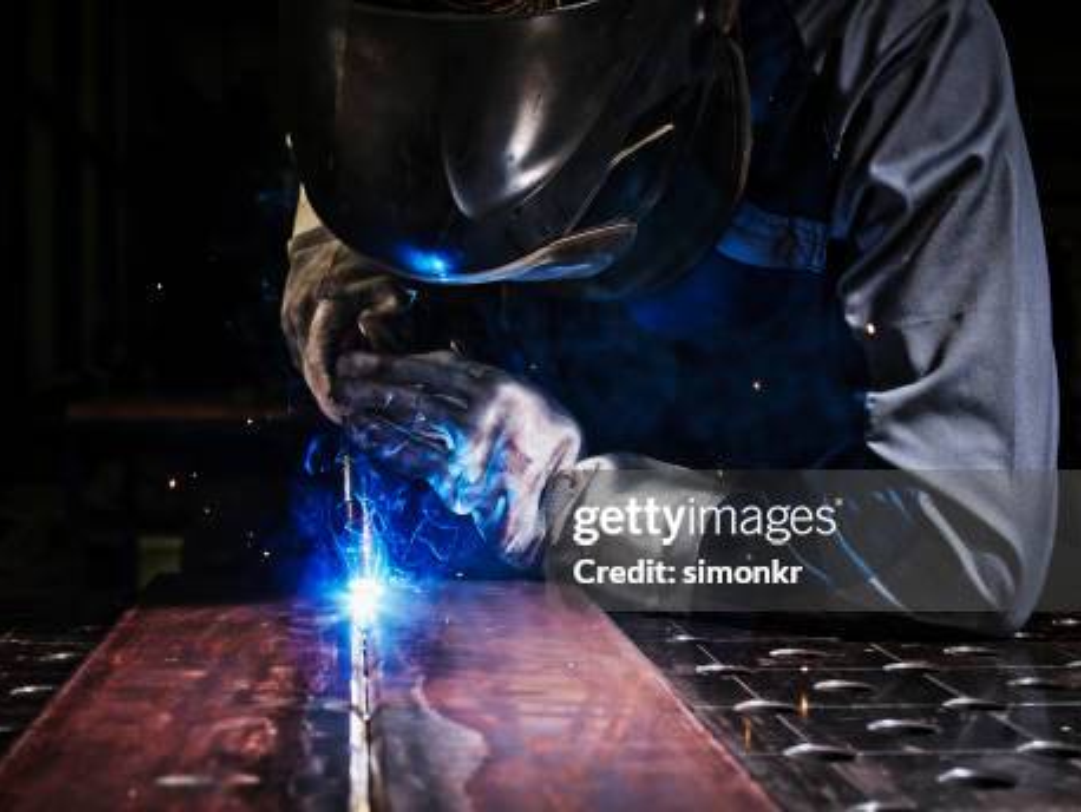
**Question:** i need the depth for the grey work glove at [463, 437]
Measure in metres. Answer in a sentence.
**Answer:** It's 1.32 metres away.

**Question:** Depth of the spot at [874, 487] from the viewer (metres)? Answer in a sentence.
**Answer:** It's 1.28 metres away.

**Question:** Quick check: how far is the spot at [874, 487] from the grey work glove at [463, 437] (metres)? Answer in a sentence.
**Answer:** That's roughly 0.26 metres.

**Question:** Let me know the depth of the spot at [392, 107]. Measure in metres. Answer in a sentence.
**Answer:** The spot at [392, 107] sits about 1.09 metres away.

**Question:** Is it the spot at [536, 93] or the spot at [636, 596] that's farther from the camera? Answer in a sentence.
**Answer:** The farther one is the spot at [636, 596].

